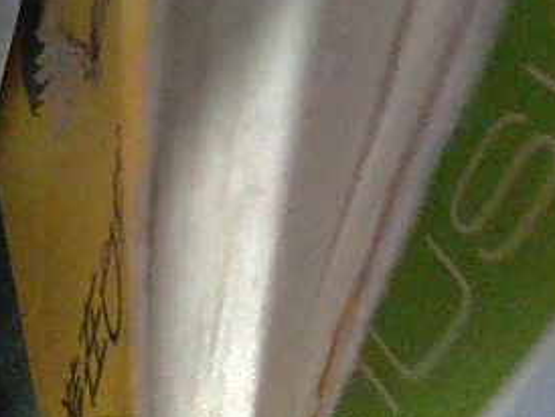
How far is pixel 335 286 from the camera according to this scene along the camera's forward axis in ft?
0.204

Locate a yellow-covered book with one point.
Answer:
[75, 185]

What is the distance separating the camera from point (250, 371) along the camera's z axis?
2.40 inches

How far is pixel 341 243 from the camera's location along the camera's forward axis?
0.200 ft

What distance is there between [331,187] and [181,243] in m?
0.012

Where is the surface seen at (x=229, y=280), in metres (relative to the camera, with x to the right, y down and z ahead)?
(-0.004, 0.005, 0.058)

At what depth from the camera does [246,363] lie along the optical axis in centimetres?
6.1

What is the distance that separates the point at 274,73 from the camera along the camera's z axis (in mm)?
54

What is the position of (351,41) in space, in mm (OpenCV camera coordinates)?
(5, -12, 56)

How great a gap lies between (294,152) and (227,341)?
0.015 meters

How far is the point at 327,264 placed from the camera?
61 millimetres

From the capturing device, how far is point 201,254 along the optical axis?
2.25 inches

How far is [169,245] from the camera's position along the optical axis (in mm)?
57
